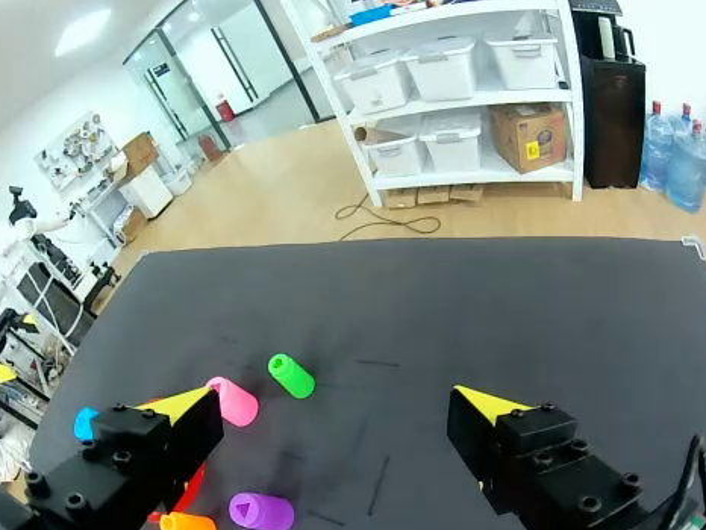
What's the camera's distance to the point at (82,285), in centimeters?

218.2 cm

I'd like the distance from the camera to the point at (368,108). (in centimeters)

133.4 cm

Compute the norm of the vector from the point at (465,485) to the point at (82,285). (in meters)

3.264 m

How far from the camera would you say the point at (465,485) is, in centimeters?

19.6 cm

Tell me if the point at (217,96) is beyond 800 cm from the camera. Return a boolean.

false

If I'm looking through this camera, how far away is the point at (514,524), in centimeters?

15.6 cm

